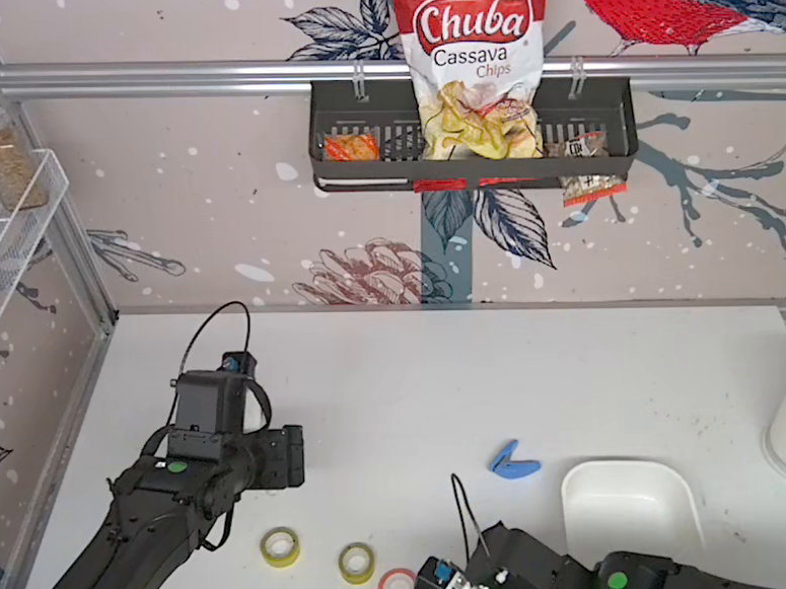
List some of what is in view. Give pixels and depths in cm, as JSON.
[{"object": "glass grain spice jar", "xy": [11, 172], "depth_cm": 86.6}, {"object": "Chuba cassava chips bag", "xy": [471, 24], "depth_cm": 81.7}]
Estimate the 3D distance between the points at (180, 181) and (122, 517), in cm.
67.1
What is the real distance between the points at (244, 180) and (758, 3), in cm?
72.1
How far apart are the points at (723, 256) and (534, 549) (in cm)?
80.8
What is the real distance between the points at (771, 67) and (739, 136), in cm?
14.4
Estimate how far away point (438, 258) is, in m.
1.219
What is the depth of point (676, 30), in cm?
94.1
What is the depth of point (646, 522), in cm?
98.2
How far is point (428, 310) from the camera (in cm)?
127.8
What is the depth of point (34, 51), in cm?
92.9
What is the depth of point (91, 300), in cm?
121.3
